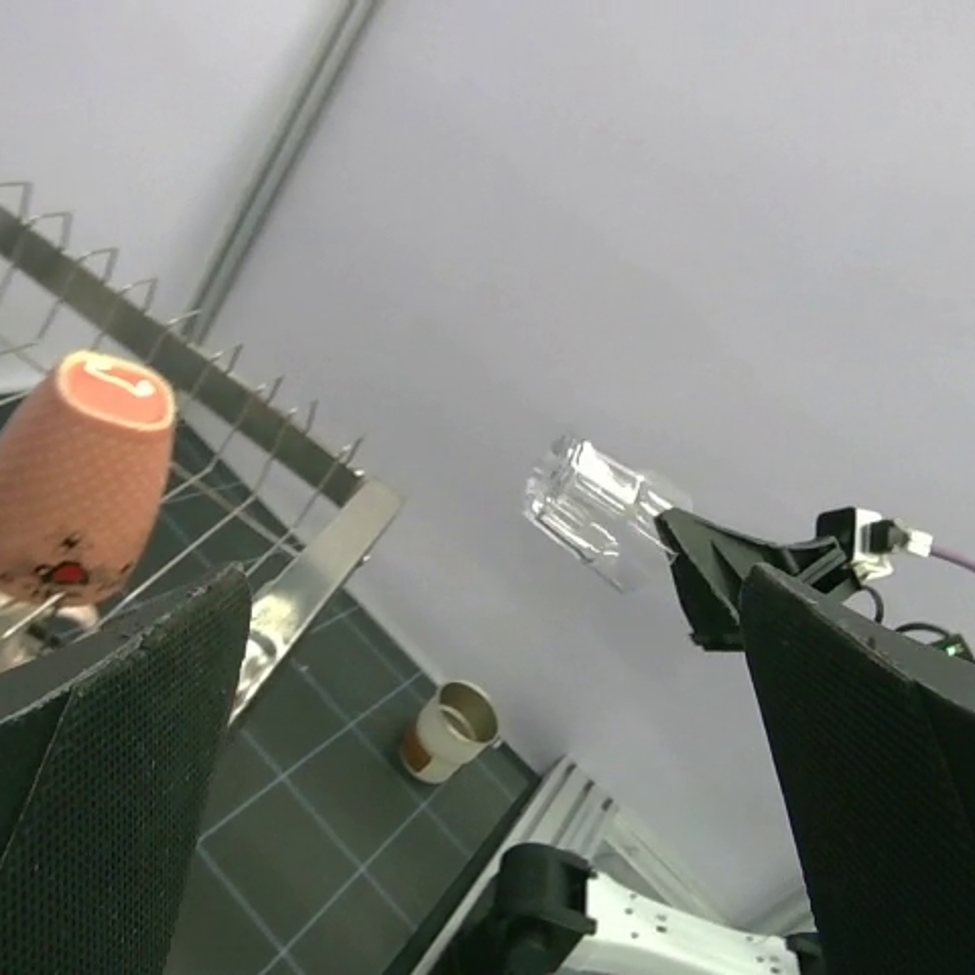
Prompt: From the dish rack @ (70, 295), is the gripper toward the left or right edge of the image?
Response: right

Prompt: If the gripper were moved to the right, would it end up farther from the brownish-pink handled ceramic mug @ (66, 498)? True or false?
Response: true

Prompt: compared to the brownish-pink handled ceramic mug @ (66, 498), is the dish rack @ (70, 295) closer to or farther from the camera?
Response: farther

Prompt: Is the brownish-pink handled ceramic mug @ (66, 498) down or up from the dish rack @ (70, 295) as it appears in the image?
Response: down

